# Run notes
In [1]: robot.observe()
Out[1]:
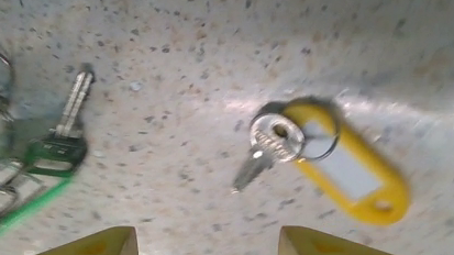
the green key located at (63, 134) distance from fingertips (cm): 11.1
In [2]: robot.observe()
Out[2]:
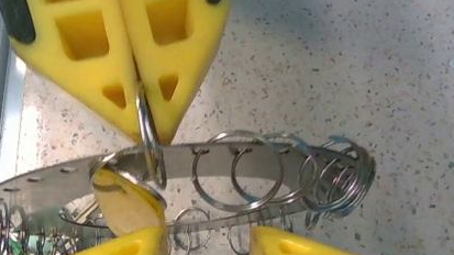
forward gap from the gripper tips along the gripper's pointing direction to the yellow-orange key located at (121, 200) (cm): 2.0
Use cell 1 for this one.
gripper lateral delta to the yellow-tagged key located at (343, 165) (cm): right 4.2
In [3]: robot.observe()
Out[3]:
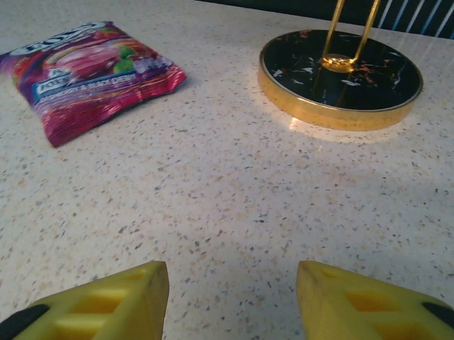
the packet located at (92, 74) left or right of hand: left
